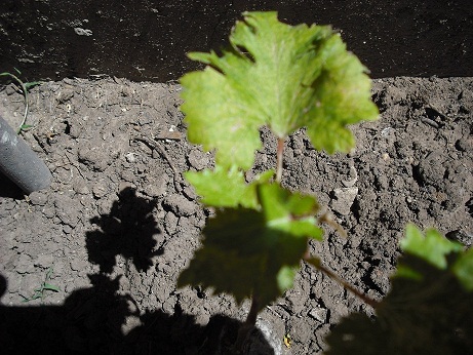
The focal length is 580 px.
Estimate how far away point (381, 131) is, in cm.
53.8
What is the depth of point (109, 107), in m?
0.556
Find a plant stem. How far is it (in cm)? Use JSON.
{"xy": [343, 283], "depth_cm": 32.1}
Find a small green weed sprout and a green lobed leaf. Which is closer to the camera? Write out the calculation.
Small green weed sprout: at (43, 288), depth ≈ 50.1 cm
Green lobed leaf: at (275, 88), depth ≈ 35.5 cm
Compare the depths: 35.5 < 50.1
Closer: green lobed leaf
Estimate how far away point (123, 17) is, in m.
0.503
